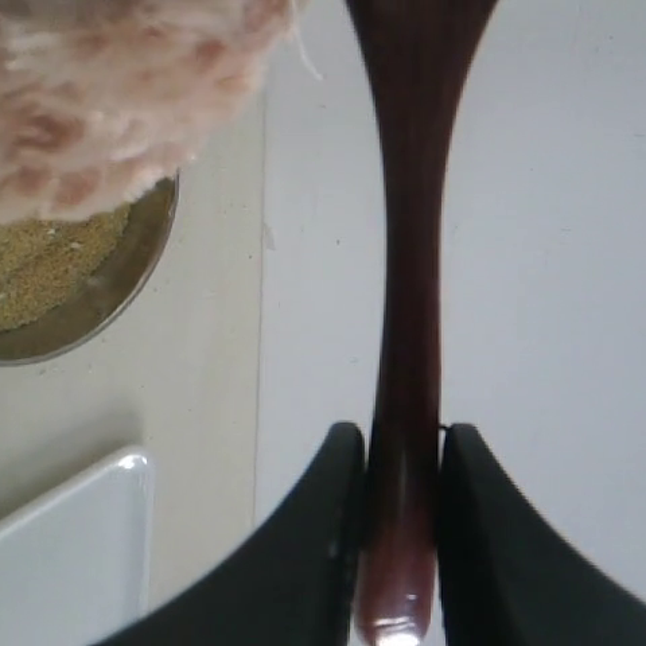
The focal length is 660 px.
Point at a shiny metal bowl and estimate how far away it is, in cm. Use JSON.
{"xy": [117, 281], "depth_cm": 31.4}
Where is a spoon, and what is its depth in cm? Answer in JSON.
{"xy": [419, 43], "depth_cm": 9.5}
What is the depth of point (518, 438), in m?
0.49
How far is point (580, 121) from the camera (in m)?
0.40
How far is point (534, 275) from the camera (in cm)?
44.2
